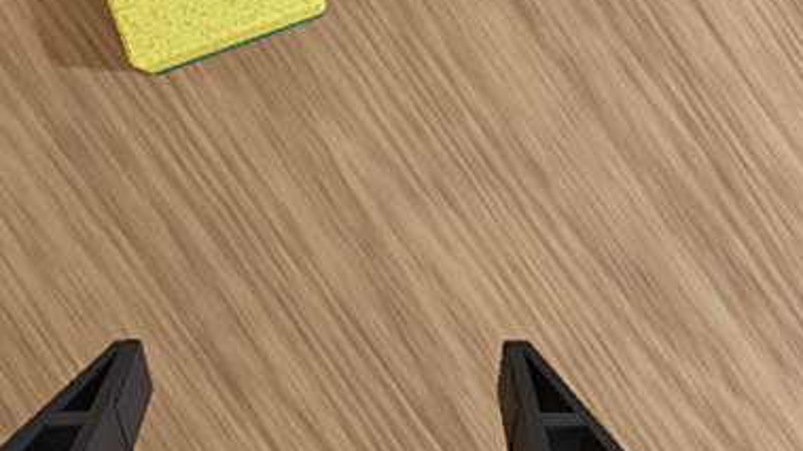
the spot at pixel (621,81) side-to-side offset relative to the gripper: 10.4 centimetres to the right
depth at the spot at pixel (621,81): 27.5 centimetres
